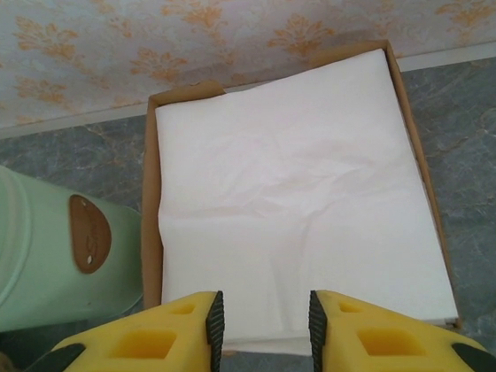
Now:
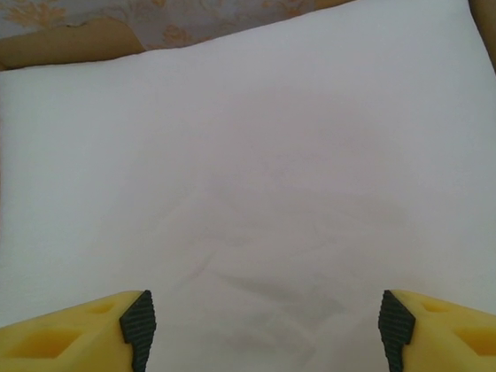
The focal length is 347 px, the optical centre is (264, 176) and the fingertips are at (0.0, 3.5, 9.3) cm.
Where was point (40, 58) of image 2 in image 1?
[175, 99]
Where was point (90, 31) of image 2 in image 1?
[200, 86]
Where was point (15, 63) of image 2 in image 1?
[163, 102]
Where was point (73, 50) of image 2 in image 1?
[191, 95]
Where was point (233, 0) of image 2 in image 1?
[270, 59]
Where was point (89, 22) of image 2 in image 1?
[200, 83]
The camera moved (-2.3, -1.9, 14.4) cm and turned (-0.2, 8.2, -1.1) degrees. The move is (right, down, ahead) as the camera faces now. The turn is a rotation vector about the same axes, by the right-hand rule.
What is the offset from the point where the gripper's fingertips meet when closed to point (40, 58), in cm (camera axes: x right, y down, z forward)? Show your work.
In image 1: (175, 99)
Lens distortion: small
Without the rotation = (175, 99) rotated by (0.2, -8.2, 1.1) degrees = (121, 92)
Disparity in x = 121 − 40 = 81 px
Pixels from centre = 121 − 264 = -143 px
Depth = (focal length × move right − pixels from centre × move ahead) ÷ disparity = (347 × (-2.3) − (-143) × 14.4) ÷ 81 = (-798.1 − (-2059.2)) ÷ 81 = 1261.1 ÷ 81 = 15.6 cm
Right of the camera ≈ -10.2 cm
Down from the camera ≈ -5.4 cm
Offset = (right, down, depth) − fingertips = (-10.2, -5.4, 15.6) − (0.0, 3.5, 9.3) = (-10.2, -8.9, 6.3) cm
Would the fingertips close on that exact spot? no
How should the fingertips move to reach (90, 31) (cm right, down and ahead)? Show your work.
In image 1: (200, 86)
Lens distortion: small
Without the rotation = (200, 86) rotated by (0.2, -8.2, 1.1) degrees = (149, 80)
Disparity in x = 149 − 90 = 59 px
Pixels from centre = 149 − 264 = -115 px
Depth = (focal length × move right − pixels from centre × move ahead) ÷ disparity = (347 × (-2.3) − (-115) × 14.4) ÷ 59 = (-798.1 − (-1656)) ÷ 59 = 857.9 ÷ 59 = 14.5 cm
Right of the camera = (x − centre x) × depth ÷ focal length = (90 − 264) × 14.5 ÷ 347 = -7.3 cm
Down from the camera = (y − centre y) × depth ÷ focal length = (31 − 176) × 14.5 ÷ 347 = -6.1 cm
Offset = (right, down, depth) − fingertips = (-7.3, -6.1, 14.5) − (0.0, 3.5, 9.3) = (-7.3, -9.6, 5.2) cm
Would the fingertips close on that exact spot? no
